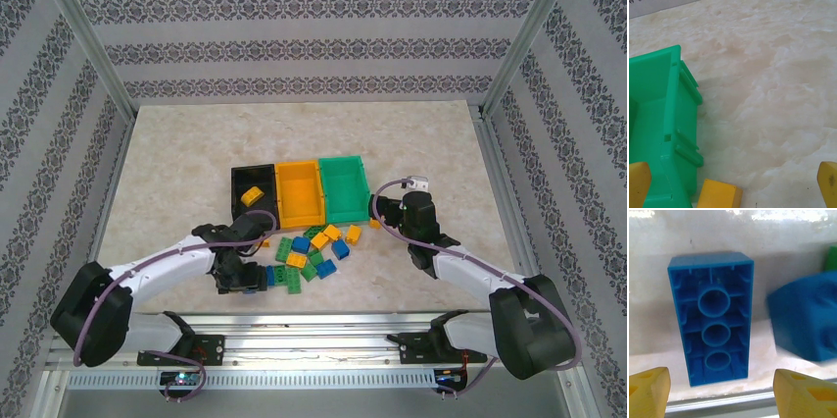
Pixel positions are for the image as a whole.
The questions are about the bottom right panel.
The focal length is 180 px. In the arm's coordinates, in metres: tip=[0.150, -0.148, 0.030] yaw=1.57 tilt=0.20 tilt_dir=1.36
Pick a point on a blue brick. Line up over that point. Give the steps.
Blue brick: pixel (712, 320)
Where the gripper would land: (721, 374)
Error right in the picture ≈ -0.004 m
Error up in the picture ≈ 0.033 m
Picture right, in the arm's axes = (cos(yaw), sin(yaw)) = (cos(1.57), sin(1.57)) = (0.001, 1.000)
Picture up, in the arm's axes = (-sin(yaw), cos(yaw)) = (-1.000, 0.001)
Move = error right × picture right + error up × picture up = -0.004 × (0.001, 1.000) + 0.033 × (-1.000, 0.001) = (-0.033, -0.004) m
Goal = tip + move = (0.150, -0.148) + (-0.033, -0.004) = (0.117, -0.152) m
Length of the move = √((-0.033)² + (-0.004)²) = 0.033 m
Lined up to begin with (within 0.02 m)? 0.033 ≥ 0.02, so no
